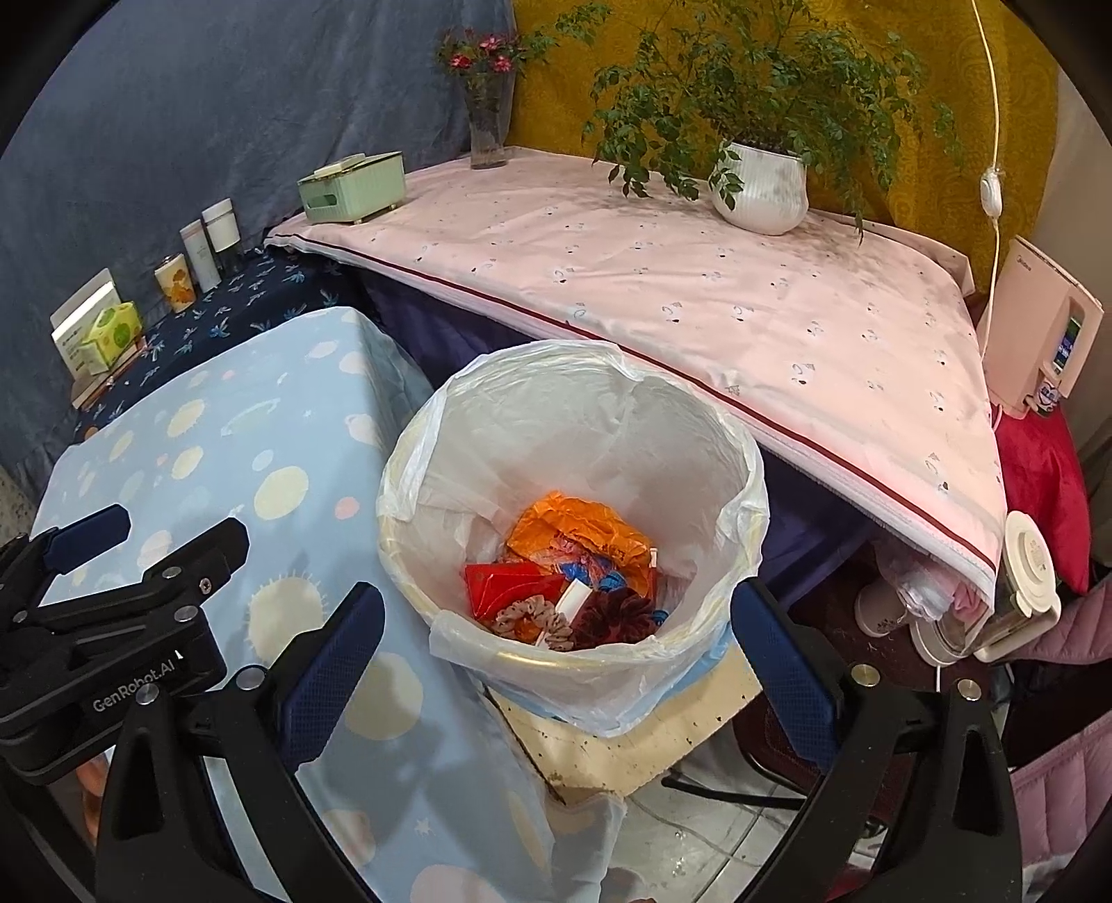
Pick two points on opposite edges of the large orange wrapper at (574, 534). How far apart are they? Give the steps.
True size ≈ 13.7 cm
Edge pixels: (520, 517), (649, 558)
Size in the image = √((649 − 520)² + (558 − 517)²) = 135 px
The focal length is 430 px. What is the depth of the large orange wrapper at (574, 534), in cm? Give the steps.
Depth = focal length × true size ÷ size in the image = 430 × 13.7 ÷ 135 = 43.6 cm
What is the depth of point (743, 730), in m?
0.436
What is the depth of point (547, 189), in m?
0.667
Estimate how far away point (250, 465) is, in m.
0.299
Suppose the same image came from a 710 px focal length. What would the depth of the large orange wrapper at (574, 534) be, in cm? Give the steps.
Depth = focal length × true size ÷ size in the image = 710 × 13.7 ÷ 135 = 72.1 cm
